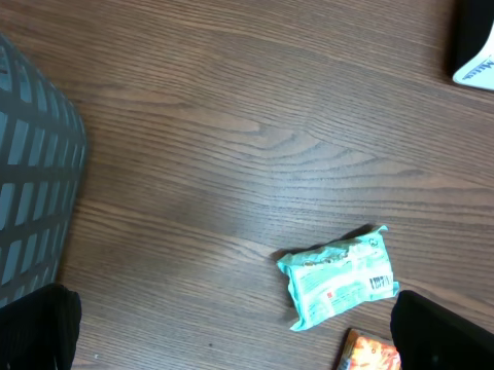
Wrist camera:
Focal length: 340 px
Forward gap along the gripper's pointing direction between gripper tips and the teal packet?
1) 850 millimetres
2) 90 millimetres
3) 191 millimetres
4) 403 millimetres
3)

Along the line the hand is pointing, how far ahead of the fingertips does the barcode lie?
1) 415 millimetres
2) 194 millimetres
3) 890 millimetres
2)

The teal packet, left or right of the fingertips, and how much?
1) left: 107 millimetres
2) right: 107 millimetres
2)

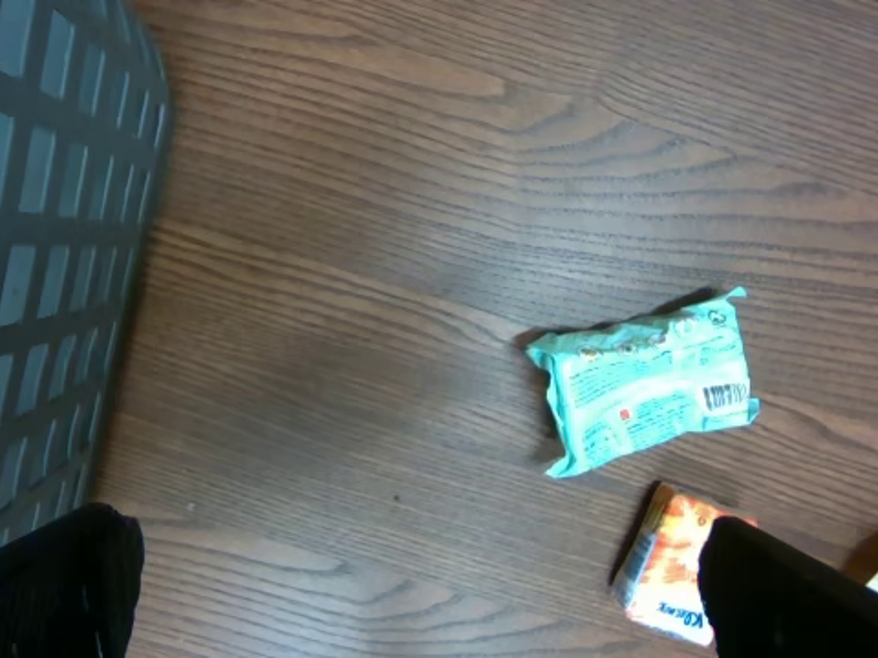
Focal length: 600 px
Forward gap along the gripper's pointing direction between gripper tips and the teal packet?
1) 648 millimetres
2) 358 millimetres
3) 198 millimetres
3)

Along the line the hand is pointing, how far ahead of the fingertips does the barcode located at x=723, y=395 lie?
1) 199 millimetres
2) 108 millimetres
1)

The barcode located at x=723, y=395, left or right of the fingertips, and how much?
1) right: 163 millimetres
2) left: 163 millimetres
1)

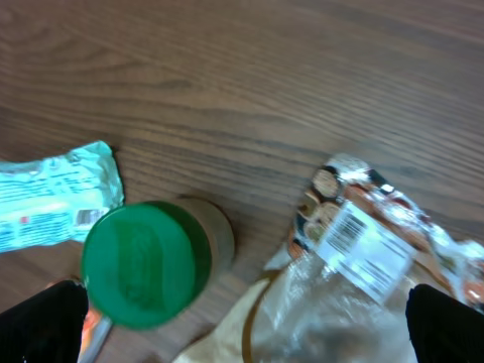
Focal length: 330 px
Forward gap along the gripper's pointing direction between gripper tips and the teal packet?
1) 34 millimetres
2) 145 millimetres
3) 16 millimetres
4) 70 millimetres
2)

Along the line the hand is pointing, how far ahead of the fingertips does the green lid lie?
1) 62 millimetres
2) 135 millimetres
1)

The teal packet, left or right of the fingertips, and how much?
1) right: 163 millimetres
2) left: 163 millimetres
2)

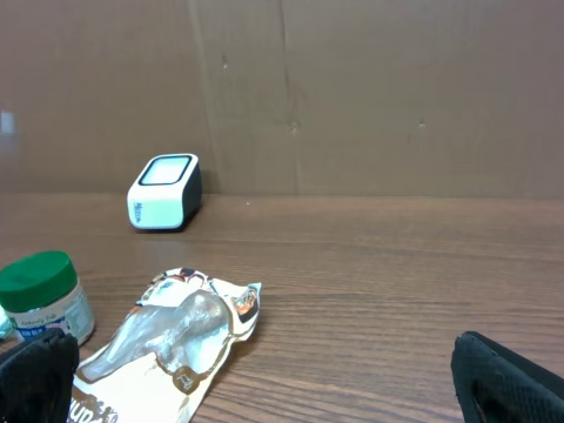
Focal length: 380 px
Forward gap along the gripper's pointing direction between gripper tips and the green-lidded jar?
1) 132 millimetres
2) 198 millimetres
3) 297 millimetres
2)

The green-lidded jar, left or right of the fingertips, and how much?
1) right: 205 millimetres
2) left: 205 millimetres
2)

